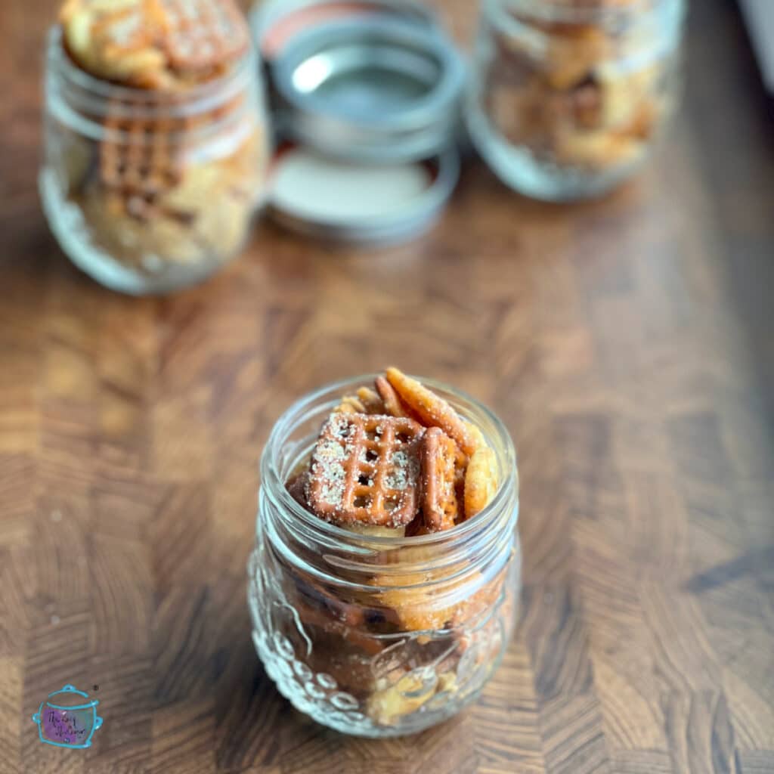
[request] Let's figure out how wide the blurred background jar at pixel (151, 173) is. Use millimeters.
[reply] 76 mm.
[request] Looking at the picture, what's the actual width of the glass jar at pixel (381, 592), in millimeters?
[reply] 74 mm.
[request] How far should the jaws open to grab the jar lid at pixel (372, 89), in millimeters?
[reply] 75 mm.
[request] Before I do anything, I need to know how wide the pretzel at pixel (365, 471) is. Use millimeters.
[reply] 31 mm.
